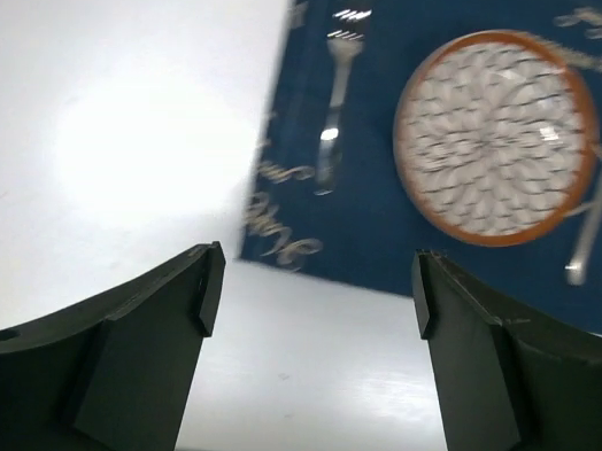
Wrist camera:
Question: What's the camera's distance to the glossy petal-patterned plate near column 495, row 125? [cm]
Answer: Looks like 46.1 cm.

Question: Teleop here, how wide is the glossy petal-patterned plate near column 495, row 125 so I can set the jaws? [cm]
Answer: 20.7 cm

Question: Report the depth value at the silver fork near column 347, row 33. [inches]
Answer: That's 17.1 in.

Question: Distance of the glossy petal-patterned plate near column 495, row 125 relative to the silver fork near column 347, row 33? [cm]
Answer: Best guess: 17.6 cm.

